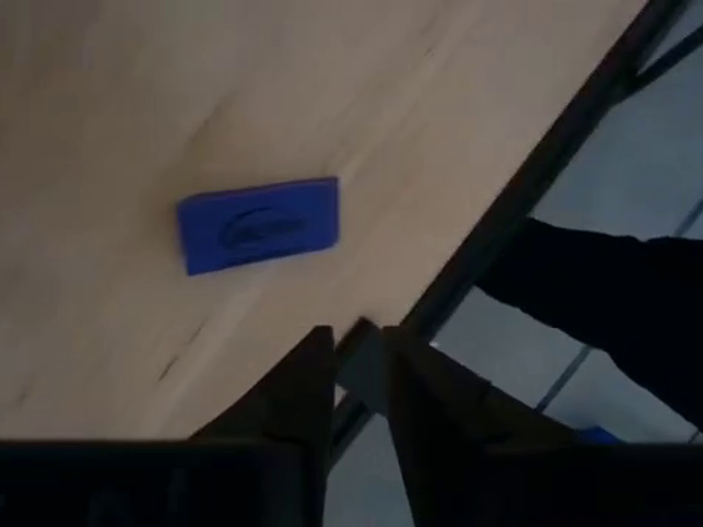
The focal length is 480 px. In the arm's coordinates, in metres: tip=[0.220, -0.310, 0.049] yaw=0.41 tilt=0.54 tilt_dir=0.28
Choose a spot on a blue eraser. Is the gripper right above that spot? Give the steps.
Blue eraser: pixel (259, 224)
Spot straight below the gripper: (269, 272)
Error right in the image ~ -0.004 m
Error up in the image ~ 0.018 m
Image right, in the arm's axes = (cos(yaw), sin(yaw)) = (cos(0.41), sin(0.41)) = (0.917, 0.399)
Image up, in the arm's axes = (-sin(yaw), cos(yaw)) = (-0.399, 0.917)
Move = error right * image right + error up * image up = -0.004 * (0.917, 0.399) + 0.018 * (-0.399, 0.917) = (-0.011, 0.015) m
Target = tip + move = (0.220, -0.310) + (-0.011, 0.015) = (0.209, -0.295) m
Distance to move = sqrt((-0.011)**2 + 0.015**2) = 0.019 m
Lined up (within 0.02 m)? 0.019 < 0.02, so yes
